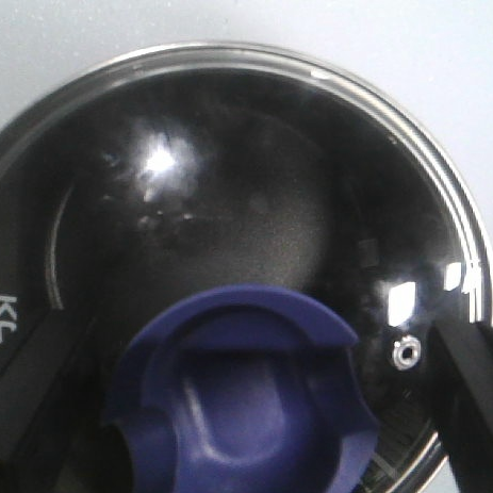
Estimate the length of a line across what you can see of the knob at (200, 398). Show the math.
True span ≈ 5.1 cm
Edge pixels: (108, 398), (362, 398)
Span in the image = 362 - 108 = 254 px
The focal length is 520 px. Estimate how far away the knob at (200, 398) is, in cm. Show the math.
Distance = focal length × true span / span in the image = 520 × 5.1 / 254 = 10.4 cm
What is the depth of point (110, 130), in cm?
17.3
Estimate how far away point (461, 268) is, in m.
0.16
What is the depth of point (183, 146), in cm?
19.6
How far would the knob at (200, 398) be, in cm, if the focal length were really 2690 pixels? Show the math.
Distance = focal length × true span / span in the image = 2690 × 5.1 / 254 = 54.0 cm
